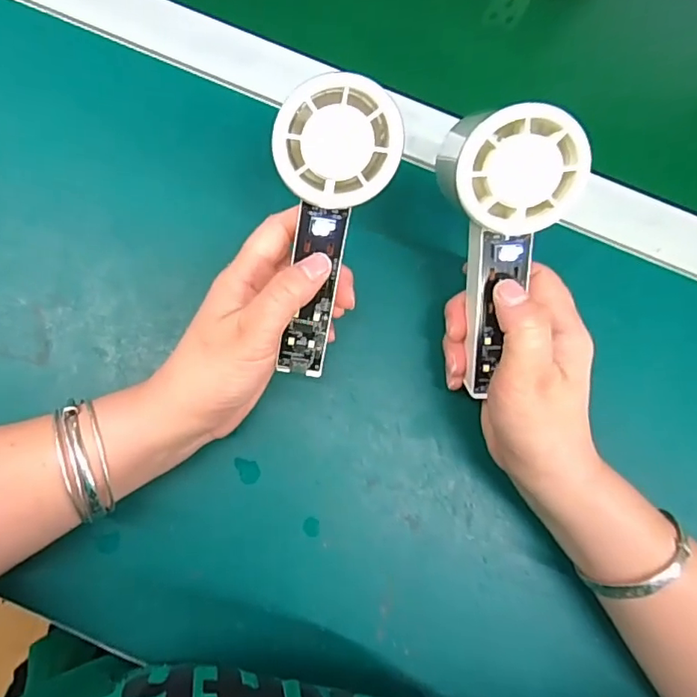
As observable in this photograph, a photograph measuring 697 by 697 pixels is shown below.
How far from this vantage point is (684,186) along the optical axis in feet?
4.206

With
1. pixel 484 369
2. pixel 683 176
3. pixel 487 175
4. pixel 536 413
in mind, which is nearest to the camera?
pixel 487 175

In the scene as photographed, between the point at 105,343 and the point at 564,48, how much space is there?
1.396 metres

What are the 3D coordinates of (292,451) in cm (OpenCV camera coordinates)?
(-3.7, 6.1, 33.3)

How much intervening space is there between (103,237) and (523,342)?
0.256 metres

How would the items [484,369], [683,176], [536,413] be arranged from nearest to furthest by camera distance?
[536,413] < [484,369] < [683,176]

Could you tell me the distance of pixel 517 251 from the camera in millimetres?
276

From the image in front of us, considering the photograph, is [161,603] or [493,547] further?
[493,547]

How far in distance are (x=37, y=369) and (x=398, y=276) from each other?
0.237 meters

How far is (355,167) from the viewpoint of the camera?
242mm

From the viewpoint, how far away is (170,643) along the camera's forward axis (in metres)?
0.310

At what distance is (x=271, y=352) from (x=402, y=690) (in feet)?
0.713

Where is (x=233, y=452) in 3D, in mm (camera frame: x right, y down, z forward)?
(-72, 62, 326)

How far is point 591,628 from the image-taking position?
34.8 cm

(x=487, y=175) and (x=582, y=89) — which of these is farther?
(x=582, y=89)

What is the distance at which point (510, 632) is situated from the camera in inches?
13.66

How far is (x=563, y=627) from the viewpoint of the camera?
35.0cm

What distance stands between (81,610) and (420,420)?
0.229m

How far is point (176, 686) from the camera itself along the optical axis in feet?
0.732

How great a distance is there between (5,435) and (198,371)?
10.8 cm

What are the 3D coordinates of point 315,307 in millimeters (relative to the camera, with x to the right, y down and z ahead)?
(-19, -23, 283)

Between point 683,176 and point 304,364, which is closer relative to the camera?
point 304,364

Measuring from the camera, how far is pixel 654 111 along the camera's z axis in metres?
1.257
